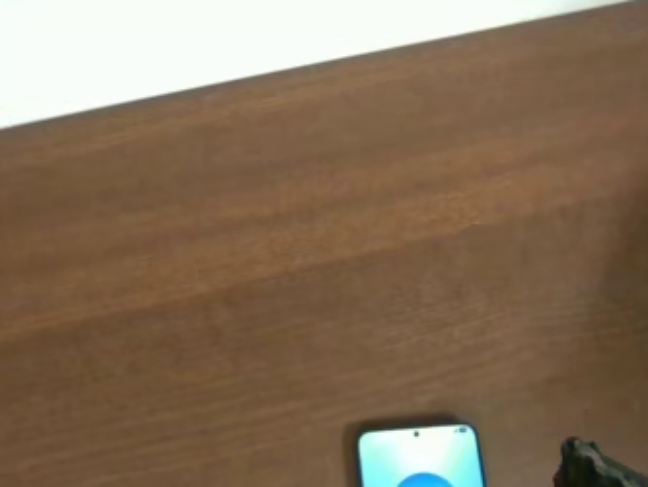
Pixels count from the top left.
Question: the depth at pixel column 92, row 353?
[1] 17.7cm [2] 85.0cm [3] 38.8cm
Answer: [3]

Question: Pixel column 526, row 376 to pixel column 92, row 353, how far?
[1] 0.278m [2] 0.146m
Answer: [1]

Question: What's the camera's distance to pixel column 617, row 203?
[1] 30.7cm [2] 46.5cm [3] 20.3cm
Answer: [2]

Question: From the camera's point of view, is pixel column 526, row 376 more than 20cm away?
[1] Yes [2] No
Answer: [1]

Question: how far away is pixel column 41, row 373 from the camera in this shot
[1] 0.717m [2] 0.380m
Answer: [2]

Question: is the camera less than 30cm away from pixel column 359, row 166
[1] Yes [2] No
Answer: [2]

